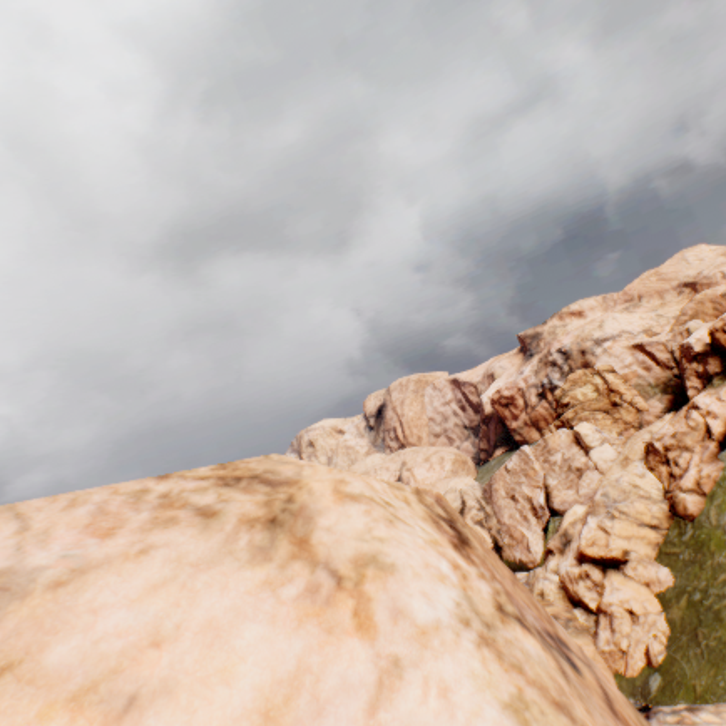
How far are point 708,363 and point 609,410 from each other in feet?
32.7

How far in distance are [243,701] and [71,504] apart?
192 centimetres

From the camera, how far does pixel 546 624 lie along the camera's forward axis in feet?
13.6

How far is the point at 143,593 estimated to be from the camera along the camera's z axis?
314 cm

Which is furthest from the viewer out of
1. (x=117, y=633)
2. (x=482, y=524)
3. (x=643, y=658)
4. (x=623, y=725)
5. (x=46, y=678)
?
(x=482, y=524)

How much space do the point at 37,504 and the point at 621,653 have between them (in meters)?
32.7

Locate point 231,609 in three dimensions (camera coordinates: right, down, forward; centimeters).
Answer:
(-68, 133, 311)

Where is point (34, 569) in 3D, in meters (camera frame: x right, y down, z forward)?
(-1.73, 1.10, 3.22)

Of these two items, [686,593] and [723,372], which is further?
[723,372]

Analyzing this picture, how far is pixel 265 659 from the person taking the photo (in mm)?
2852

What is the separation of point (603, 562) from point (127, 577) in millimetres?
35496

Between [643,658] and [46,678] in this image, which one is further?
[643,658]

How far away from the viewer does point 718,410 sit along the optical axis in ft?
107

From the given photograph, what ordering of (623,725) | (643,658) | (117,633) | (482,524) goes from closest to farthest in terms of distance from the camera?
(117,633) < (623,725) < (643,658) < (482,524)

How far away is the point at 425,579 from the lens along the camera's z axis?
3512 millimetres

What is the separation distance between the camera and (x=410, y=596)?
3.33m

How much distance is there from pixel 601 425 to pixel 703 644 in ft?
67.8

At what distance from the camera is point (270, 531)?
371cm

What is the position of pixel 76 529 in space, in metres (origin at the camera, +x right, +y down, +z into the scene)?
(-1.70, 0.99, 3.57)

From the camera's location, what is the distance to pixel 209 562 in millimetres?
3394

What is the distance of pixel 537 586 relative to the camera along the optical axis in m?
35.3

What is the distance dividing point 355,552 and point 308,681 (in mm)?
932

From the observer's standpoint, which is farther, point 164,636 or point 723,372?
point 723,372
